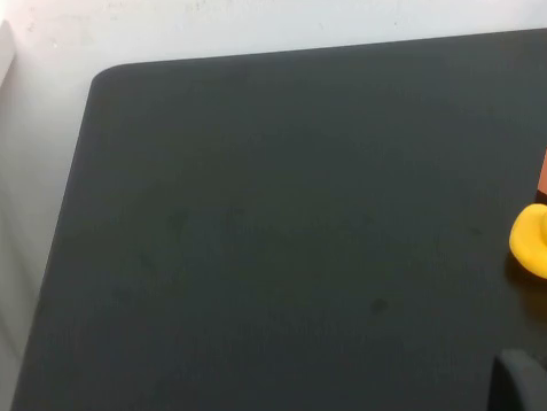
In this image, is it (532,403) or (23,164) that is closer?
(532,403)

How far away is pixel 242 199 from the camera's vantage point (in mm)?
519

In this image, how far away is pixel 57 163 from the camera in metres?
0.79

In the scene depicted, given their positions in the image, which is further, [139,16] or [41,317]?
[139,16]

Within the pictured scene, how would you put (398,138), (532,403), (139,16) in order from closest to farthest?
(532,403)
(398,138)
(139,16)

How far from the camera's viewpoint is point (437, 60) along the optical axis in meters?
0.69

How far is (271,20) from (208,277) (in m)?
0.35

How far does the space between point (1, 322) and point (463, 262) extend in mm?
666

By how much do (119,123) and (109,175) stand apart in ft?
0.26

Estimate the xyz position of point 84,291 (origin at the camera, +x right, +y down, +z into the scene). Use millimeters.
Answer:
(-121, 55, 446)

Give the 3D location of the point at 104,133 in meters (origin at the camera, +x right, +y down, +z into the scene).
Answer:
(-0.145, -0.062, 0.604)

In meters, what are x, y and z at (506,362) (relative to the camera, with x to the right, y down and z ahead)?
(0.036, 0.024, 0.109)

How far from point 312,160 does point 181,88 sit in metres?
0.18

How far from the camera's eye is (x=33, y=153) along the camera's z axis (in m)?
0.78

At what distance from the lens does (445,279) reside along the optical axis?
1.446 feet

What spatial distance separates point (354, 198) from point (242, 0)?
27.8cm

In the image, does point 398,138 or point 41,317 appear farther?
point 398,138

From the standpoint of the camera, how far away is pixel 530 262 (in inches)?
17.14

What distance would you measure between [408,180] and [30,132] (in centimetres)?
44.1

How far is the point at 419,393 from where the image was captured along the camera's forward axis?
37.2 centimetres

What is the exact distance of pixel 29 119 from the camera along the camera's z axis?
756mm

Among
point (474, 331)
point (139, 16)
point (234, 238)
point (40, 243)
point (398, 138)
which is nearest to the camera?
point (474, 331)

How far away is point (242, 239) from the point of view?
0.48 meters
